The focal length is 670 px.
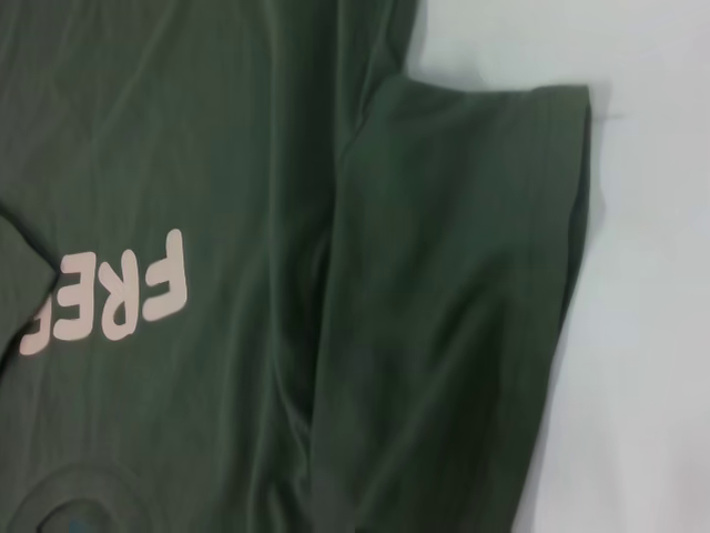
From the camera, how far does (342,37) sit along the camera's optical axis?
0.316m

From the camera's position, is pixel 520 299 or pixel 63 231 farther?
pixel 63 231

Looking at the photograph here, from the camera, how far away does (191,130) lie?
1.234ft

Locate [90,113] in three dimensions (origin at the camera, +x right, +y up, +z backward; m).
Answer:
(-0.173, 0.099, -0.432)

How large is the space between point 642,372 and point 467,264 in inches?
2.89

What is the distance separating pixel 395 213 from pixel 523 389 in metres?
0.088

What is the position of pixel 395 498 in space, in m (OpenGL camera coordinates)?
(0.013, -0.086, -0.254)

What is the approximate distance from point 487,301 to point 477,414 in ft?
0.140

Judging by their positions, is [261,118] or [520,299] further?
[261,118]

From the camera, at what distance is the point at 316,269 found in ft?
0.984

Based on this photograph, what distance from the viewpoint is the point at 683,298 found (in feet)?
0.741

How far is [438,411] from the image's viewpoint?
0.255 metres

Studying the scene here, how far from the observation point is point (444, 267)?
0.269 metres

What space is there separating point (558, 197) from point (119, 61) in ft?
0.993

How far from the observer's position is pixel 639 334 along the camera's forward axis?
0.760 feet

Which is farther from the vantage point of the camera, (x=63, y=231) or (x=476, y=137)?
(x=63, y=231)

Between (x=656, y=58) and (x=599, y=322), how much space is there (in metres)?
0.097

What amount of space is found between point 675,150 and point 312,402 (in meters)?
0.171

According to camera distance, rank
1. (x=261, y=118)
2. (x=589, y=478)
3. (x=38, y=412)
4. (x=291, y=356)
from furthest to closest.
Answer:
(x=38, y=412)
(x=261, y=118)
(x=291, y=356)
(x=589, y=478)

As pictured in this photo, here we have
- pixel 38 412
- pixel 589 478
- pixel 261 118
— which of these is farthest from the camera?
pixel 38 412

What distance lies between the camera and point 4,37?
1.684ft

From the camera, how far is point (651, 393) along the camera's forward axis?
0.226 m

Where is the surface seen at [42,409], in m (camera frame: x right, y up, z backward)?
(-0.193, -0.084, -0.410)
